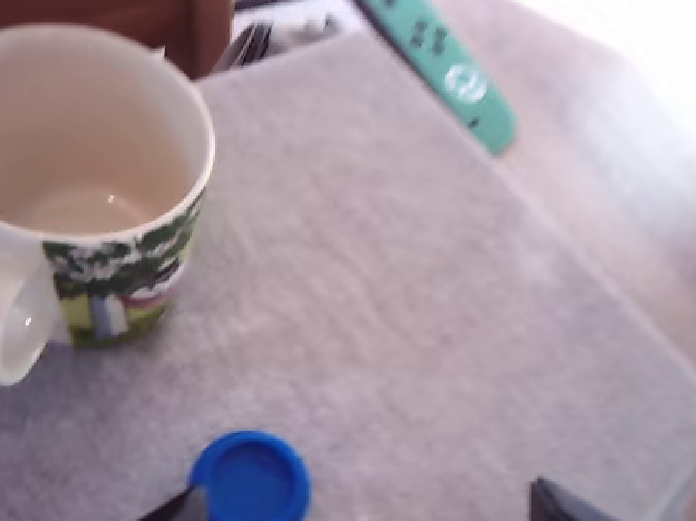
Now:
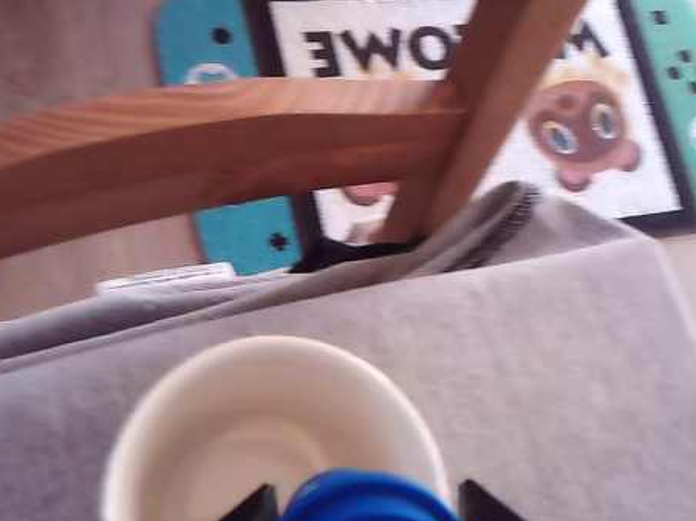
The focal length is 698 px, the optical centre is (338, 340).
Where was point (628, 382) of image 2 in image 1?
[376, 122]
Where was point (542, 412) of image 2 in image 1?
[314, 154]
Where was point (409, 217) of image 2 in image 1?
hidden
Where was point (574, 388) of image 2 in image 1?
[335, 134]
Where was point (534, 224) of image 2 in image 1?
[275, 45]
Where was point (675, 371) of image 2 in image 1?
[409, 109]
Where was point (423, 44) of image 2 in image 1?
hidden
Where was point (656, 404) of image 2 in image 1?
[402, 133]
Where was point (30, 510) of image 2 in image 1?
out of view
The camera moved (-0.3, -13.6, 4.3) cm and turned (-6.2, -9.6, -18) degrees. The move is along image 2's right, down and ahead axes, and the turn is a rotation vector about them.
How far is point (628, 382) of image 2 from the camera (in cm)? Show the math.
Same point in image 1: (376, 122)
Lens distortion: small
Without the rotation = (376, 122) rotated by (6.2, 9.6, 18) degrees = (581, 72)
Parallax in y = 72 − 382 = -310 px
Pixels from centre = 72 − 340 = -268 px
Depth = (focal length × move down − pixels from centre × move ahead) ÷ parallax = (698 × (-13.6) − (-268) × 4.3) ÷ (-310) = (-9492.8 − (-1152.4)) ÷ (-310) = -8340.4 ÷ (-310) = 26.9 cm
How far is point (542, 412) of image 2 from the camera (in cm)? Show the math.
Same point in image 1: (314, 154)
Lens distortion: small
Without the rotation = (314, 154) rotated by (6.2, 9.6, 18) degrees = (505, 88)
Parallax in y = 88 − 412 = -324 px
Pixels from centre = 88 − 340 = -252 px
Depth = (focal length × move down − pixels from centre × move ahead) ÷ parallax = (698 × (-13.6) − (-252) × 4.3) ÷ (-324) = (-9492.8 − (-1083.6)) ÷ (-324) = -8409.2 ÷ (-324) = 26.0 cm
